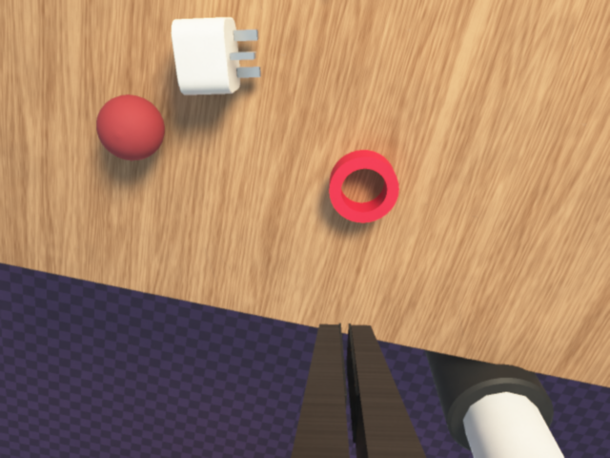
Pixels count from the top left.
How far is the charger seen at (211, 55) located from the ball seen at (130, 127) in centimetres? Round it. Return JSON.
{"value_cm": 7}
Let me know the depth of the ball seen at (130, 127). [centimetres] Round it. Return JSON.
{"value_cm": 29}
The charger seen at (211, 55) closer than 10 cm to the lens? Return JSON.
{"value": false}
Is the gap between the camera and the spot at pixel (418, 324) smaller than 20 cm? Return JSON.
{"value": false}
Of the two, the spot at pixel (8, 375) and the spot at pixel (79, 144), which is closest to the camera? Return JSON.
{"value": "spot at pixel (79, 144)"}
